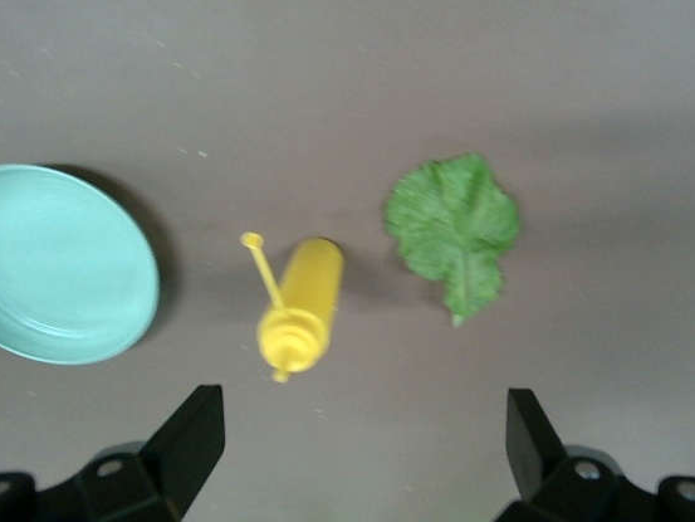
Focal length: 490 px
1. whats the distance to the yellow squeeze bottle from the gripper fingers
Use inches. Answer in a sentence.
The distance separating the yellow squeeze bottle from the fingertips is 6.8 in.
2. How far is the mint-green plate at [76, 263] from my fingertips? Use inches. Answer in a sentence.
The gap between the jaw tips and the mint-green plate is about 16.6 in.
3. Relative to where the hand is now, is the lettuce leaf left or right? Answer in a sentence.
To bring the tool in line with the lettuce leaf, nudge it right.
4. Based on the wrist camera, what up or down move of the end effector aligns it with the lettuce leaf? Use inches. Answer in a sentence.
The gripper-frame vertical offset from the gripper line to the lettuce leaf comes out to 1.1 in up.
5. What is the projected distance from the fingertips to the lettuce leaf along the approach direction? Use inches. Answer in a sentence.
Only counting the approach direction, the lettuce leaf is forward of the fingertip plane by 11.4 in.
